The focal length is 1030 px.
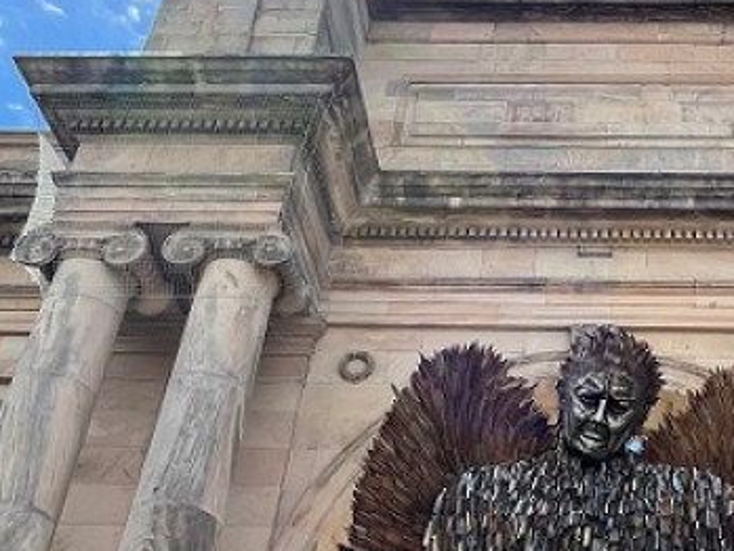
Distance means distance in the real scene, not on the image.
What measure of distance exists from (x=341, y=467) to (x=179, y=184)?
8.33ft

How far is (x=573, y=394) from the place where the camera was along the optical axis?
410 cm

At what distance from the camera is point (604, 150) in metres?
10.2

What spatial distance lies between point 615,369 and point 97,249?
16.8 ft

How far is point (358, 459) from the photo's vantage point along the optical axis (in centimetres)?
839

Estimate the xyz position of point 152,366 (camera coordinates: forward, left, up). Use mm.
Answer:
(9124, 1753, -797)

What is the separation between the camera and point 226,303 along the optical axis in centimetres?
782

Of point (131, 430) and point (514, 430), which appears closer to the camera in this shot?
point (514, 430)

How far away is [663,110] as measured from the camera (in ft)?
34.5

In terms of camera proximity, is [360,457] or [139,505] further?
[360,457]

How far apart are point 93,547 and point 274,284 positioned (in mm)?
2413

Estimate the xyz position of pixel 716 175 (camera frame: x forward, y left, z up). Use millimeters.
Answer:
(8903, -3098, 911)

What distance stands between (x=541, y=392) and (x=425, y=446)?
431cm

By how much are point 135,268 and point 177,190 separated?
708mm

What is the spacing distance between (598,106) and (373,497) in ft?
24.8

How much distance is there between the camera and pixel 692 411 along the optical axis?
14.1ft

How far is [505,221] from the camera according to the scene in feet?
30.6

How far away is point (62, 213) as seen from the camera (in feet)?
27.9

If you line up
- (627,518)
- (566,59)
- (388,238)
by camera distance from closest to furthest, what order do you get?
(627,518), (388,238), (566,59)

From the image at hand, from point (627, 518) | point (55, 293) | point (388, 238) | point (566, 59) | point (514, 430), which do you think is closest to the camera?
point (627, 518)

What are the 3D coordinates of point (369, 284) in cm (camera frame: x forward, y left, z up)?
(932, -5, -9)

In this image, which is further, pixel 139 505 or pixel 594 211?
pixel 594 211

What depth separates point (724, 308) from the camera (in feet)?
28.0
